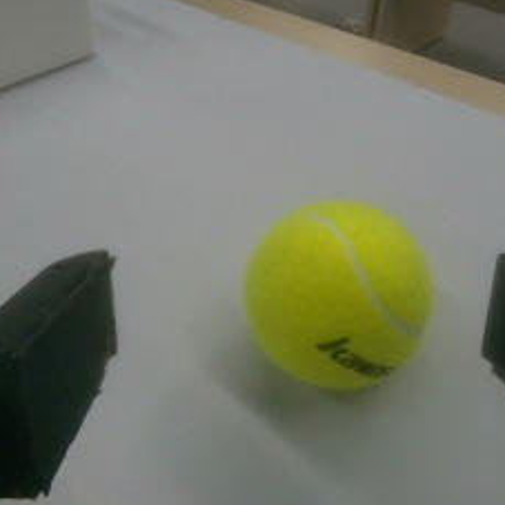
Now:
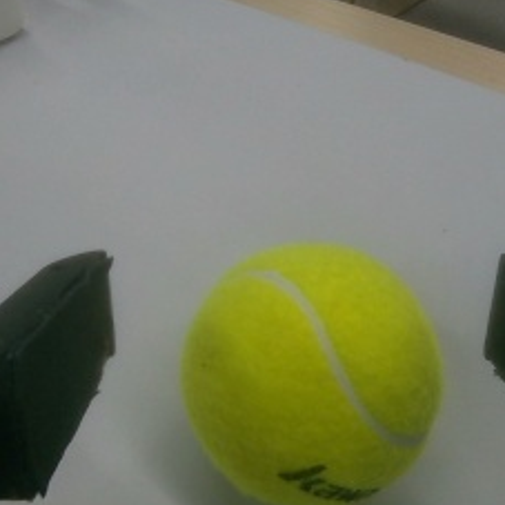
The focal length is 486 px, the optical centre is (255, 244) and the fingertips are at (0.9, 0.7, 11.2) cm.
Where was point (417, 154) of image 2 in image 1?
[424, 161]
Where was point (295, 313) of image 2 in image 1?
[331, 235]
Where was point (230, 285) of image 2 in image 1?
[283, 224]
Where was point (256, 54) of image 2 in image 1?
[290, 78]
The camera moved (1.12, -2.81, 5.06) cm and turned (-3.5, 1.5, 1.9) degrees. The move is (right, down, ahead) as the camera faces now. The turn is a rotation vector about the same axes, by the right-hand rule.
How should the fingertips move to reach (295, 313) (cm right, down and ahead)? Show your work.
Same point in image 1: (331, 235)
Lens distortion: small
With the camera's turn undone = (331, 235) rotated by (3.5, -1.5, -1.9) degrees = (317, 203)
Parallax in y = 203 - 313 = -110 px
Pixels from centre = 203 - 244 = -41 px
Depth = (focal length * move down - pixels from centre * move ahead) / parallax = (486 * (-2.81) - (-41) * 5.06) / (-110) = (-1365.66 - (-207.46)) / (-110) = -1158.2 / (-110) = 10.5 cm
Right of the camera = (x - centre x) * depth / focal length = (295 - 255) * 10.5 / 486 = 0.9 cm
Down from the camera = (y - centre y) * depth / focal length = (313 - 244) * 10.5 / 486 = 1.5 cm
From the fingertips = (right, down, depth) - fingertips = (0.9, 1.5, 10.5) - (0.9, 0.7, 11.2) = (0.0, 0.8, -0.7) cm
If I closed now, would that point be between the fingertips? yes
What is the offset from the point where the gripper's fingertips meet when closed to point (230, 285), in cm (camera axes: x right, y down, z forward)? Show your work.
Same point in image 1: (283, 224)
Lens distortion: small
With the camera's turn undone = (283, 224) rotated by (3.5, -1.5, -1.9) degrees = (269, 193)
Parallax in y = 193 - 285 = -92 px
Pixels from centre = 193 - 244 = -51 px
Depth = (focal length * move down - pixels from centre * move ahead) / parallax = (486 * (-2.81) - (-51) * 5.06) / (-92) = (-1365.66 - (-258.06)) / (-92) = -1107.6 / (-92) = 12.0 cm
Right of the camera = (x - centre x) * depth / focal length = (230 - 255) * 12.0 / 486 = -0.6 cm
Down from the camera = (y - centre y) * depth / focal length = (285 - 244) * 12.0 / 486 = 1.0 cm
From the fingertips = (right, down, depth) - fingertips = (-0.6, 1.0, 12.0) - (0.9, 0.7, 11.2) = (-1.5, 0.3, 0.8) cm
If I closed now, would that point be between the fingertips? maybe
